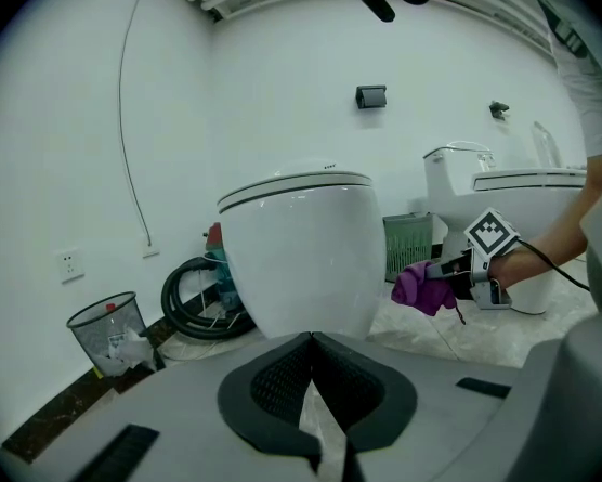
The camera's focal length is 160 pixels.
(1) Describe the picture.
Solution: A gripper's wide-angle view shows white toilets against a white wall, with a wire mesh bin, a coiled dark hose, and a person's arm with a device holding a purple cloth.
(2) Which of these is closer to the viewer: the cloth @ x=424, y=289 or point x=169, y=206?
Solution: Should be the cloth @ x=424, y=289.
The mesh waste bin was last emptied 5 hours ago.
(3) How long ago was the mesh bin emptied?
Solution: The mesh bin was last emptied 5 hours ago.
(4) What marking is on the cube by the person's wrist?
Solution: It has a black and white square marker pattern, like a fiducial tag.
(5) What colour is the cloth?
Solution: Purple
